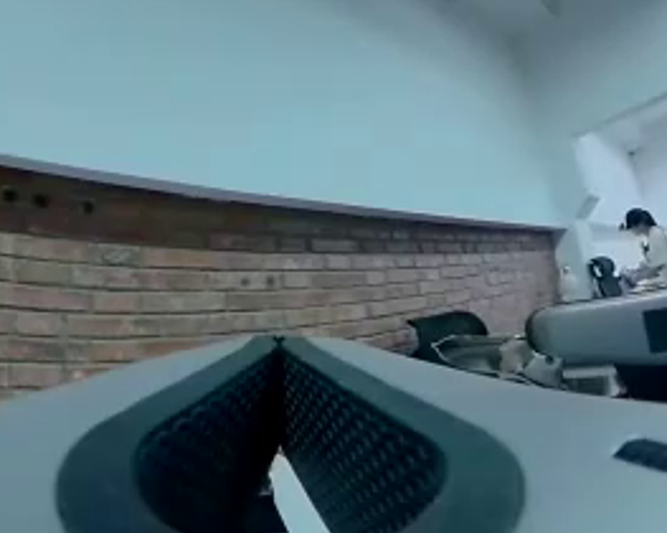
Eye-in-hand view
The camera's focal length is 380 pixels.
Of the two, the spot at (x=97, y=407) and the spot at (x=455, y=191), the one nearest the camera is the spot at (x=97, y=407).
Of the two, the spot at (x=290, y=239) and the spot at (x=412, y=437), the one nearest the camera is the spot at (x=412, y=437).
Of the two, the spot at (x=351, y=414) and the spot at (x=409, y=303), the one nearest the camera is the spot at (x=351, y=414).
